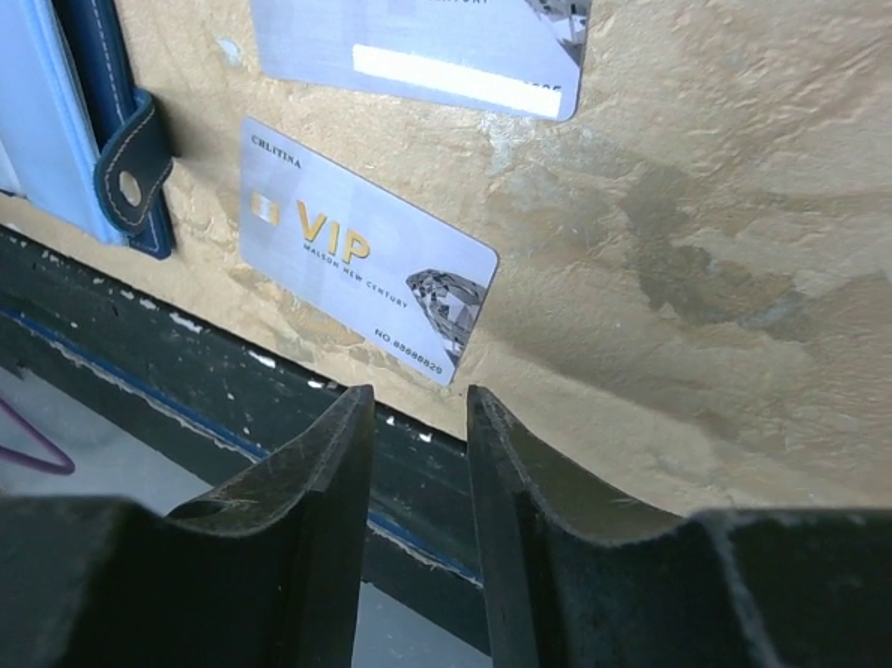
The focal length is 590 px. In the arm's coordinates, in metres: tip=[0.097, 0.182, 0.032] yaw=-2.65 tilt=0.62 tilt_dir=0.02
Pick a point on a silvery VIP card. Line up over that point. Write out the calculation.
Silvery VIP card: at (406, 281)
Spot straight below the gripper: (470, 345)
Gap right in the picture ~ -0.021 m
Gap up in the picture ~ 0.016 m
Picture right, in the arm's axes = (cos(yaw), sin(yaw)) = (cos(-2.65), sin(-2.65)) = (-0.882, -0.472)
Picture up, in the arm's axes = (-sin(yaw), cos(yaw)) = (0.472, -0.882)
Move = gap right * picture right + gap up * picture up = -0.021 * (-0.882, -0.472) + 0.016 * (0.472, -0.882) = (0.026, -0.004) m
New position = tip + move = (0.097, 0.182) + (0.026, -0.004) = (0.123, 0.178) m
Distance to move = sqrt(0.026**2 + (-0.004)**2) = 0.026 m
Lined up before moving (within 0.02 m)? 0.026 >= 0.02, so no
